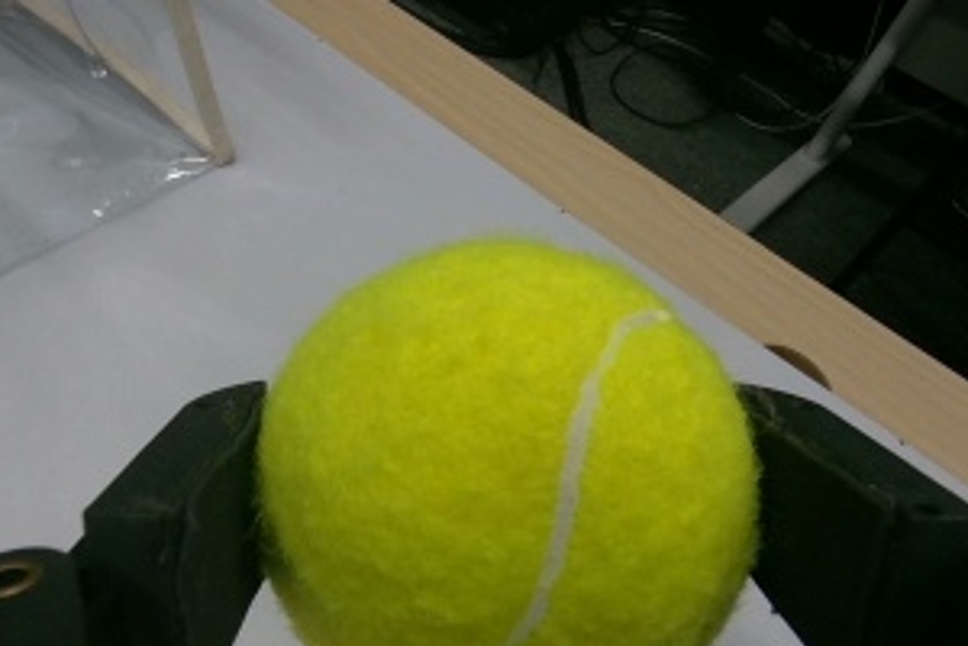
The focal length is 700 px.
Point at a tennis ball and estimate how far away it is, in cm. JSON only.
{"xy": [508, 460], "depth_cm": 6.9}
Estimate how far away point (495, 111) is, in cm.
45.9
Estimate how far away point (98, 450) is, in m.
0.272
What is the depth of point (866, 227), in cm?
140.9
